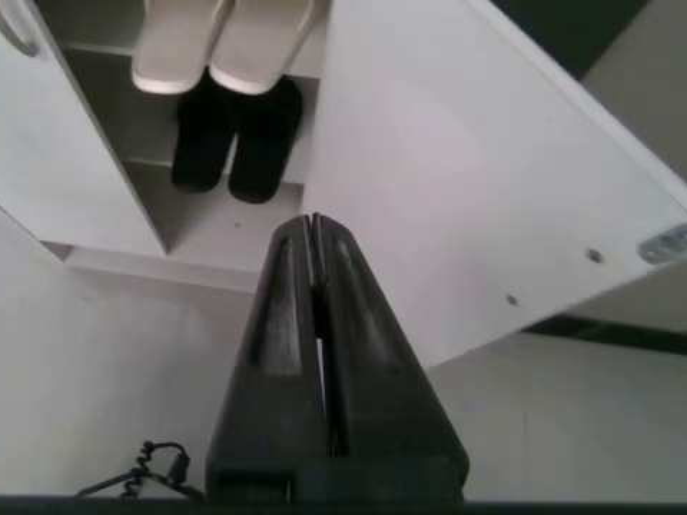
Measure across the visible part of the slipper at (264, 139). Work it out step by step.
Real span ~ 8.2 cm
Edge pixels: (238, 136), (293, 143)
Span in the image = sqrt((293 - 238)**2 + (143 - 136)**2) = 55 px
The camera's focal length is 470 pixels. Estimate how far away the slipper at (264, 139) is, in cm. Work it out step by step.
Distance from the camera = focal length * real span / span in the image = 470 * 8.2 / 55 = 70.1 cm
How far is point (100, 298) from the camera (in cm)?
97.7
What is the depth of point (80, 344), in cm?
95.6
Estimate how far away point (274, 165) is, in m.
0.683
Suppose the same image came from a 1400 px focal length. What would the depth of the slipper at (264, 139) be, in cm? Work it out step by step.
Distance from the camera = focal length * real span / span in the image = 1400 * 8.2 / 55 = 208.7 cm
